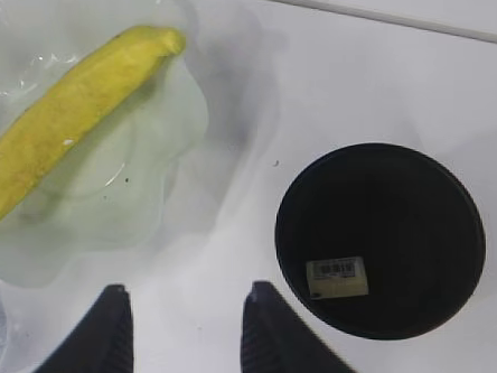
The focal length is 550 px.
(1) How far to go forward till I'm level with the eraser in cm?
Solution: Approx. 15.7 cm
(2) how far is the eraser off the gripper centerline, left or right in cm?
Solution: Right 9.0 cm
